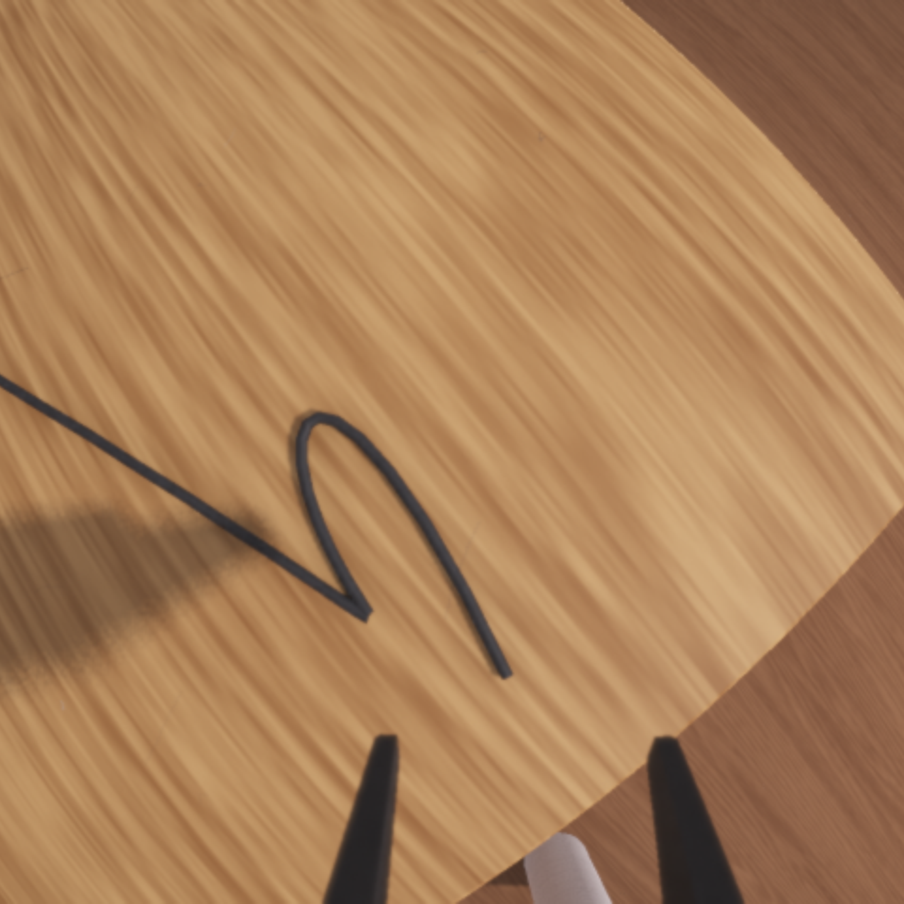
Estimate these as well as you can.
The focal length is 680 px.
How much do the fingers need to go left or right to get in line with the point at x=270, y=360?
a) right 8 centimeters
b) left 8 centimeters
b
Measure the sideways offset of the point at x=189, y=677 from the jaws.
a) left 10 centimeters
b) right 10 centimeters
a
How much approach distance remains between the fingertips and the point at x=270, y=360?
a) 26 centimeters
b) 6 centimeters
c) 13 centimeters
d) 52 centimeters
c
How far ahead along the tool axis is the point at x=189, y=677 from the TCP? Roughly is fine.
6 centimeters
